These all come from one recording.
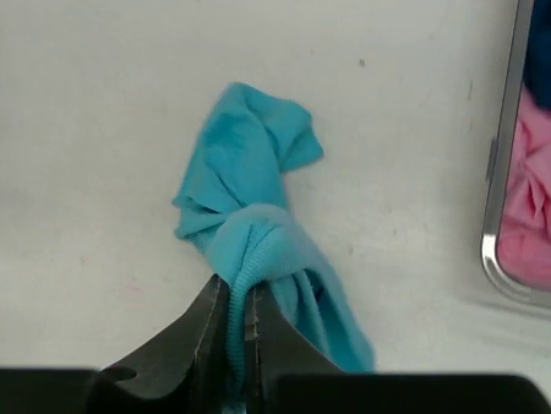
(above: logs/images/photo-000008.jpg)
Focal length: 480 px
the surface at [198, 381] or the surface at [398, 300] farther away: The surface at [398, 300]
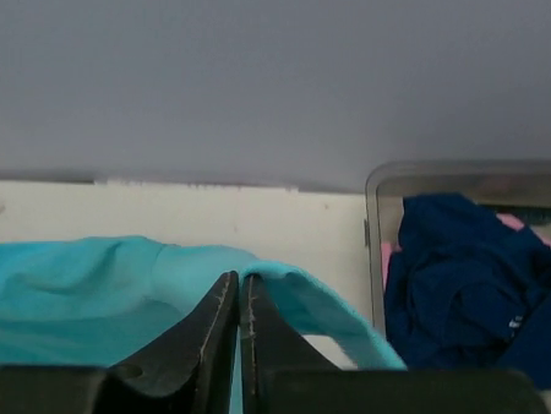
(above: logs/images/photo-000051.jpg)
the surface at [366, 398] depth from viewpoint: 3.3 cm
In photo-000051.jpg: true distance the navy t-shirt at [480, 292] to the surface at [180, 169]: 43.4 cm
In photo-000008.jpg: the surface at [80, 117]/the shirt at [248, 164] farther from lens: The surface at [80, 117]
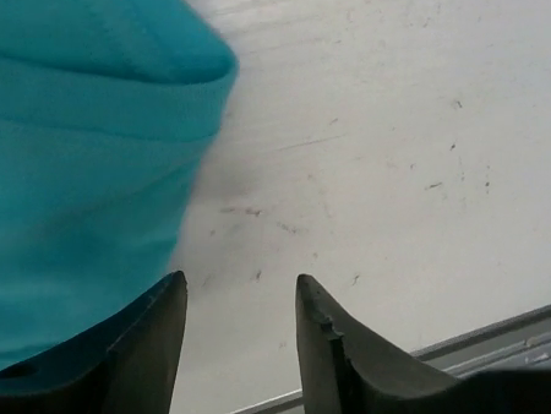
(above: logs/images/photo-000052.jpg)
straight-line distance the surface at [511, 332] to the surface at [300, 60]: 26.7 cm
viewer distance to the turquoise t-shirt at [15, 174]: 13.5 cm
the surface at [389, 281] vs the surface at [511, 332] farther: The surface at [511, 332]
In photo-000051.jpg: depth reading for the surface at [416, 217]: 60.7 cm
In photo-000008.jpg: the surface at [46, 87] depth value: 57.9 cm
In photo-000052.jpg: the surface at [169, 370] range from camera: 12.7 cm
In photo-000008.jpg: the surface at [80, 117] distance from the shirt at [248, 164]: 22.9 cm
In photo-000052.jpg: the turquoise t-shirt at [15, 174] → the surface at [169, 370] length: 7.1 cm
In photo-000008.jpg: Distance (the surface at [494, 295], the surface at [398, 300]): 9.0 cm
